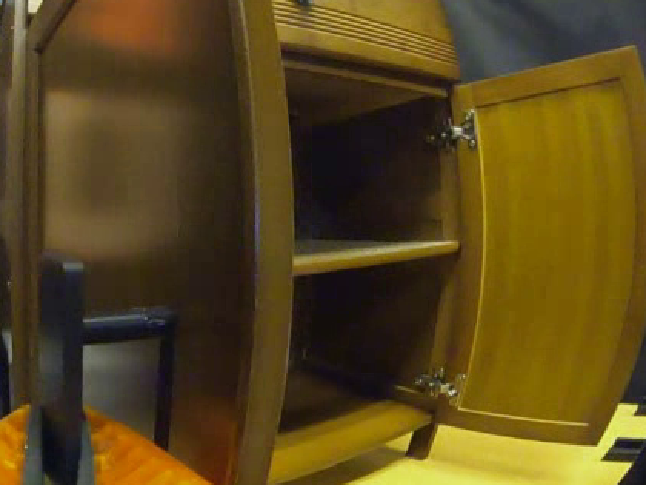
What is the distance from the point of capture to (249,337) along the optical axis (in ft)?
0.489

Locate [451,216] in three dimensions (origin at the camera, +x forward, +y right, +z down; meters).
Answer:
(0.668, 0.182, -0.032)

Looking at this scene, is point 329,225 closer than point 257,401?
No

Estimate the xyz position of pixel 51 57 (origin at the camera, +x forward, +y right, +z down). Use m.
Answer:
(0.273, -0.176, -0.144)

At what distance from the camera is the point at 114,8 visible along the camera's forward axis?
0.202 metres

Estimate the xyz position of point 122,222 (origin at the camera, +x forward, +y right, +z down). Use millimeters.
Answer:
(206, -89, -10)

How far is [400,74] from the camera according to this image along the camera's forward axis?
1.850 ft

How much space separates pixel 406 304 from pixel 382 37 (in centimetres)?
41.9

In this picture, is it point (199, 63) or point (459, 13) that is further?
point (459, 13)

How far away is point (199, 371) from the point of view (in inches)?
6.40

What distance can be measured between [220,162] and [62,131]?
0.165 metres

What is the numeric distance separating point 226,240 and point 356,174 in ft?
2.169

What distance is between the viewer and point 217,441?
155mm

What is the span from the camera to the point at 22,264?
29.9 centimetres

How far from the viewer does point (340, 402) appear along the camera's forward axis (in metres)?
0.774

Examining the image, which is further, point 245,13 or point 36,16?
point 36,16

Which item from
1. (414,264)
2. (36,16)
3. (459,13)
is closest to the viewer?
(36,16)

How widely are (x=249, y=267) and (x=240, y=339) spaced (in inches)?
1.02

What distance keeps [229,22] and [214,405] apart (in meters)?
0.144

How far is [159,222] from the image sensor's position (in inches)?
7.21

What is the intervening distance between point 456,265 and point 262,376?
0.557 meters

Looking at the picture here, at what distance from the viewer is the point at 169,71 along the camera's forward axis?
0.173 m

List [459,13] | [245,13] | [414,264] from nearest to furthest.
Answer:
[245,13], [414,264], [459,13]
